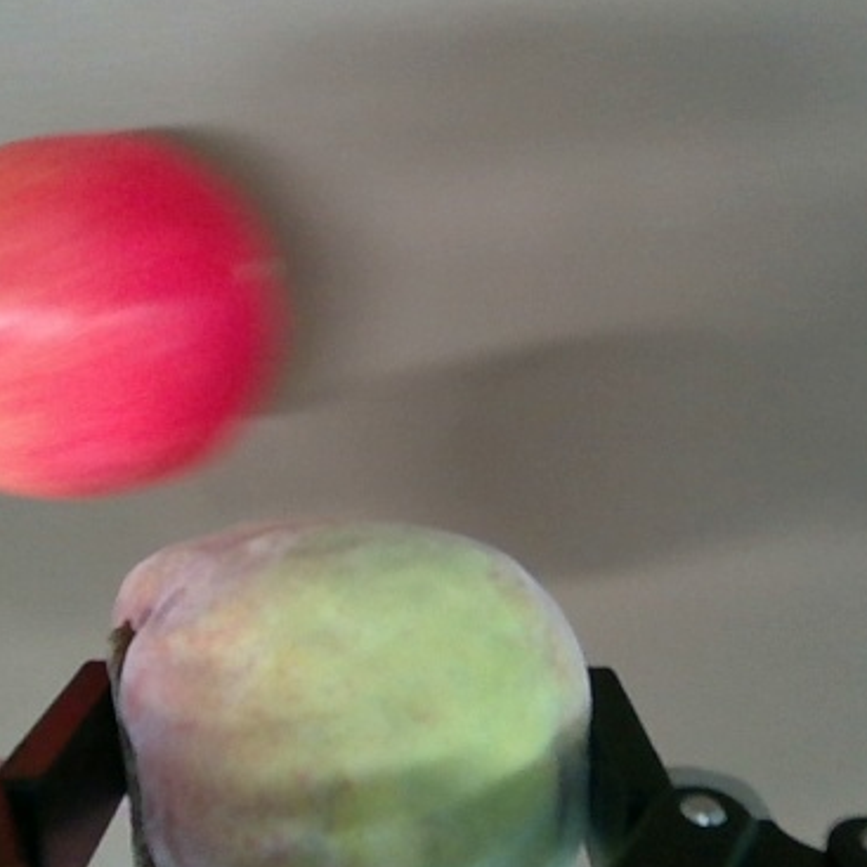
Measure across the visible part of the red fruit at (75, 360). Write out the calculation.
Real span ≈ 6.9 cm
Opposite edges: (60, 139), (85, 495)
Span in pixels = √((85 - 60)² + (495 - 139)²) = 357 px
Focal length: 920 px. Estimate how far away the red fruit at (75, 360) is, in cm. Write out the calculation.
Distance = focal length × real span / span in pixels = 920 × 6.9 / 357 = 17.8 cm
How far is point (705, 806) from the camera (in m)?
0.11
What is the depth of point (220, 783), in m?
0.12
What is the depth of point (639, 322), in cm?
23.4
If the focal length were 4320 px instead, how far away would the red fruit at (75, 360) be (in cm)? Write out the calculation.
Distance = focal length × real span / span in pixels = 4320 × 6.9 / 357 = 83.5 cm
